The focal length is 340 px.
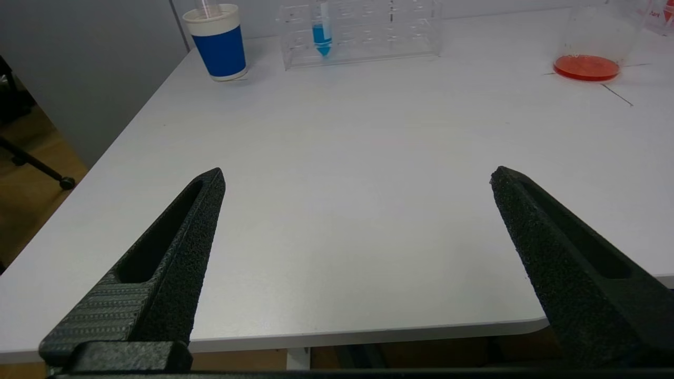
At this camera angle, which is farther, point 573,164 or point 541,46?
point 541,46

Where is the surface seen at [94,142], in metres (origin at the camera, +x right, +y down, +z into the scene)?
(-0.663, -0.124, 0.934)

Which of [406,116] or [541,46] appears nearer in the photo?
[406,116]

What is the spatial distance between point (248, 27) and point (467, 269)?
2.074 ft

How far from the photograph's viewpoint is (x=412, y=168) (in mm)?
329

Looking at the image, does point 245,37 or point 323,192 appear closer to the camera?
point 323,192

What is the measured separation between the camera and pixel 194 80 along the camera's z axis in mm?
548

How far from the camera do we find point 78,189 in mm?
356

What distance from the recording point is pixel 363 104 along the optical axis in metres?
0.435

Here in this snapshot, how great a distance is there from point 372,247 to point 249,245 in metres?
0.100

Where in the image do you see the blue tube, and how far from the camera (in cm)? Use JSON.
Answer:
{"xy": [321, 31], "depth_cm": 51.3}

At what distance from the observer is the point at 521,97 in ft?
1.350

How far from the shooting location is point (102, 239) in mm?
298

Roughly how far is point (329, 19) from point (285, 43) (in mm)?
81

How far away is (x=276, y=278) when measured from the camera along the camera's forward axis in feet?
0.823

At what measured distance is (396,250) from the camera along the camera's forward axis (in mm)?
259

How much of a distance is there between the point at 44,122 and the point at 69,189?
88.2cm

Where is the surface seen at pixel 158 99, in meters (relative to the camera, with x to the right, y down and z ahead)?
(-0.262, -0.132, 0.507)
